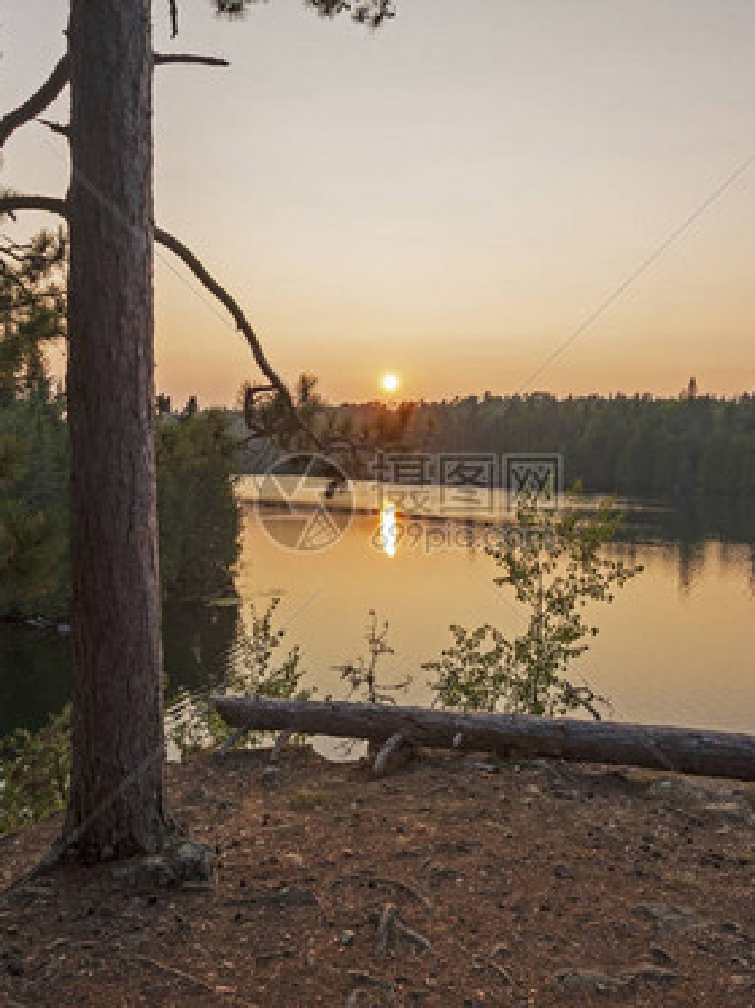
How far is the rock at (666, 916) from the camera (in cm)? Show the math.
Edges: (636, 906), (696, 926)
Real span ≈ 36.2 cm
Span in pixels = sqrt((696 - 636)^2 + (926 - 906)^2) = 63 px
Focal length ≈ 780 px
Distance from the camera = focal length * real span / span in pixels = 780 * 36.2 / 63 = 448.2 cm
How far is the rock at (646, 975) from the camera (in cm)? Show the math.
Edges: (621, 974), (679, 975)
Real span ≈ 28.6 cm
Span in pixels = sqrt((679 - 621)^2 + (975 - 974)^2) = 58 px
Distance from the camera = focal length * real span / span in pixels = 780 * 28.6 / 58 = 384.6 cm
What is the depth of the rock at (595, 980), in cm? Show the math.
Edges: (557, 977), (624, 984)
Real span ≈ 33.1 cm
Span in pixels = sqrt((624 - 557)^2 + (984 - 977)^2) = 67 px
Distance from the camera = focal length * real span / span in pixels = 780 * 33.1 / 67 = 385.3 cm
